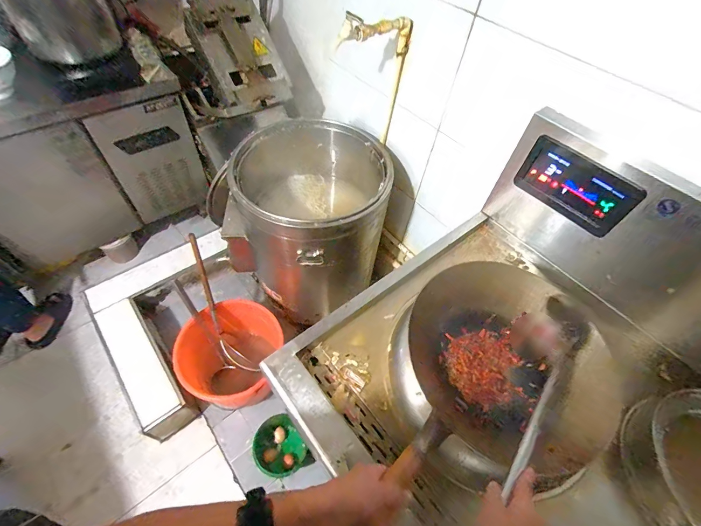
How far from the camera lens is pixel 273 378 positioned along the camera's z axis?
67.3 cm

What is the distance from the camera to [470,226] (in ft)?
3.150

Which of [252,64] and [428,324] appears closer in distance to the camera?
[428,324]

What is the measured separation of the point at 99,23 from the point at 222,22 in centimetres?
79.5

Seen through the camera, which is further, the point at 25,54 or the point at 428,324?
the point at 25,54

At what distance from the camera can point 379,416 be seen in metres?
0.679

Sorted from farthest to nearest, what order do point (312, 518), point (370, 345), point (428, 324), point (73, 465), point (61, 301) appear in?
point (61, 301)
point (73, 465)
point (370, 345)
point (428, 324)
point (312, 518)

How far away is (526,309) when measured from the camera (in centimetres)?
74.9

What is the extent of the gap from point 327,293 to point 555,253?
89.6 cm

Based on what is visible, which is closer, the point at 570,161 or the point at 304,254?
the point at 570,161

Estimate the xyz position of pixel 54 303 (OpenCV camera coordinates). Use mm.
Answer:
(-1339, 181, 1483)

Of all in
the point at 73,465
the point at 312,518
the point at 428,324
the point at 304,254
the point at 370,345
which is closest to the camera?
the point at 312,518

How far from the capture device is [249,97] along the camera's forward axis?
1235 millimetres

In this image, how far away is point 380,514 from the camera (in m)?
0.399

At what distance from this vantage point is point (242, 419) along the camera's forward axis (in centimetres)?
135.7

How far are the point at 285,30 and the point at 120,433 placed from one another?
185.7 centimetres

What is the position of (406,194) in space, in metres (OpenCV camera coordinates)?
(0.228, -0.279, 1.332)

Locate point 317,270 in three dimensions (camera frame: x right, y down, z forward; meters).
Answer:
(-0.144, 0.033, 1.421)

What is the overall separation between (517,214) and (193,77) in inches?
59.44

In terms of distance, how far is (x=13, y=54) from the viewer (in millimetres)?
1178

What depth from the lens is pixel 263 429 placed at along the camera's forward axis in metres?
1.285

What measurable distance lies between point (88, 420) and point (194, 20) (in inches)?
65.67

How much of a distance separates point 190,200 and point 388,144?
48.07 inches
